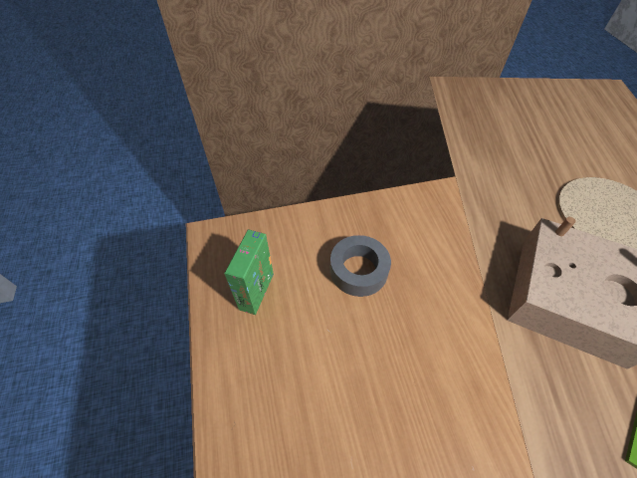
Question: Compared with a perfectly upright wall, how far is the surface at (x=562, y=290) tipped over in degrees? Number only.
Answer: 90

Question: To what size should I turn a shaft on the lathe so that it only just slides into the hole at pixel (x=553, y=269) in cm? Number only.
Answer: 1.4

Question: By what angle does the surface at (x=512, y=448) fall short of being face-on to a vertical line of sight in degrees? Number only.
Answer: 0

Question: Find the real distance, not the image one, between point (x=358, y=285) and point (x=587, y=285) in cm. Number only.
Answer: 18.2

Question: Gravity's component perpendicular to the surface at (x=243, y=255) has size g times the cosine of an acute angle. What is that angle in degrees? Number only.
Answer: 0

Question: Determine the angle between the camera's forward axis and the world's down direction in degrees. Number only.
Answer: 36

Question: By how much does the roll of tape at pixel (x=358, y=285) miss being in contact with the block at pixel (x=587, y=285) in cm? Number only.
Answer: 10.6

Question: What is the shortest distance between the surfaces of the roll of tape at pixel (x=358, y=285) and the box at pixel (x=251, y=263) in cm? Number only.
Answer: 5.2

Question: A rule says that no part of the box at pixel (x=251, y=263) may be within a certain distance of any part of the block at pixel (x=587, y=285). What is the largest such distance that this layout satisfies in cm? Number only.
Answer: 20.8

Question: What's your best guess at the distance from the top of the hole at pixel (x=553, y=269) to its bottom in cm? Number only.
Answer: 0.5

